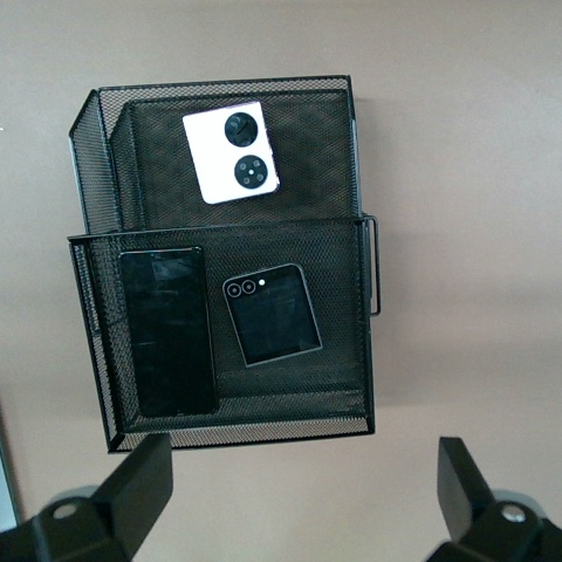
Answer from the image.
Input: Please state the horizontal and vertical adjustment that aligns the gripper's axis with the long slim black phone seen at column 163, row 280.
(a) 14cm to the right, then 3cm up
(b) 14cm to the left, then 3cm down
(c) 14cm to the left, then 3cm up
(d) 14cm to the right, then 3cm down
Output: (c) 14cm to the left, then 3cm up
Input: Determine how far the end effector tips are from the black basket seen at column 310, row 395.
(a) 8cm
(b) 35cm
(c) 17cm
(d) 70cm
Output: (b) 35cm
Input: Along the approach direction, how far must the gripper still advance to reach the long slim black phone seen at column 163, row 280?
(a) 24cm
(b) 49cm
Output: (a) 24cm
